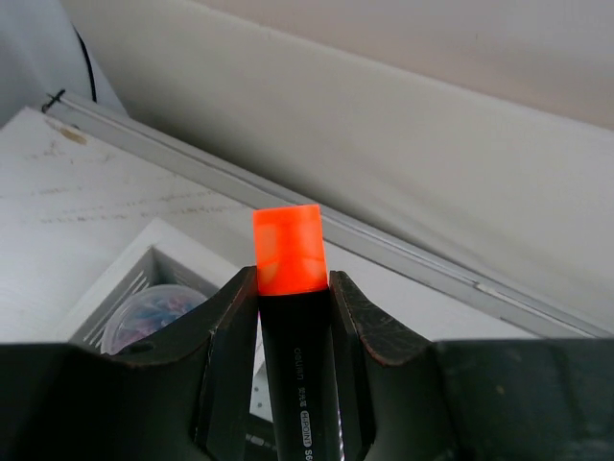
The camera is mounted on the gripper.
- the point at (247, 236) distance from viewpoint (metres): 0.381
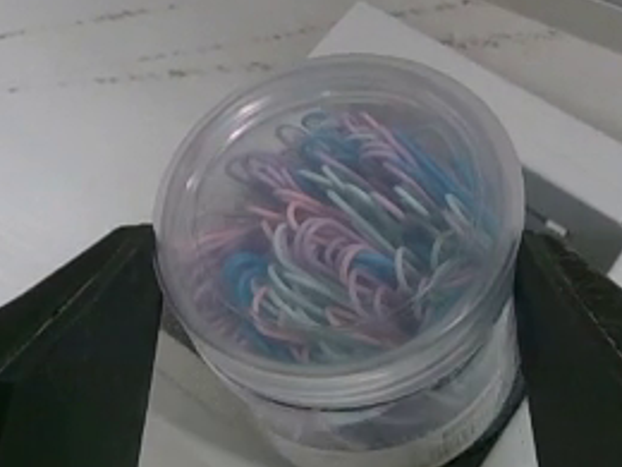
- the point at (245, 187) distance from viewpoint (metres): 0.170
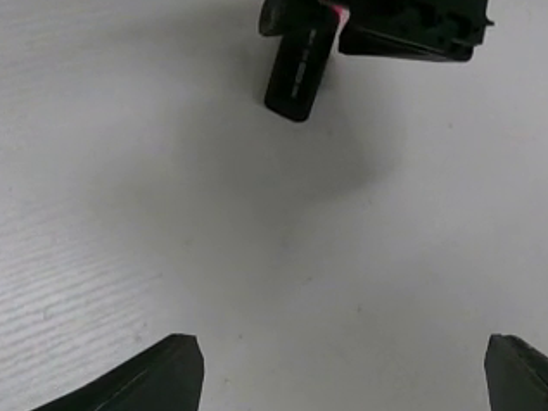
- the point at (2, 54) distance from viewpoint (metres): 0.311
